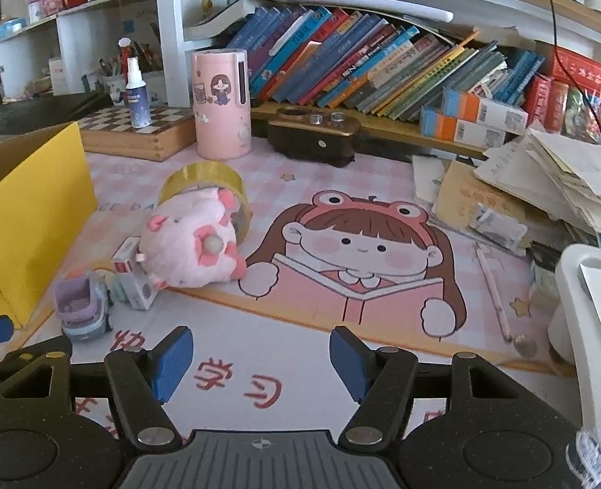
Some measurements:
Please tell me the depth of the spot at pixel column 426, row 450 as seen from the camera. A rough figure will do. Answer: around 0.05 m
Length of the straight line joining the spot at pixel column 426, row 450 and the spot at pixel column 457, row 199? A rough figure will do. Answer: around 0.42 m
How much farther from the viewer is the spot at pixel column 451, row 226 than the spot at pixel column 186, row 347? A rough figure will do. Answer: around 0.26 m
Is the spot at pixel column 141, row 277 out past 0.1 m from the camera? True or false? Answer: true
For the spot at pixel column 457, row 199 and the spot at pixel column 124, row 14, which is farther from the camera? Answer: the spot at pixel column 124, row 14
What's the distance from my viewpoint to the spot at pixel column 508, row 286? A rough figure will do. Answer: around 0.31 m
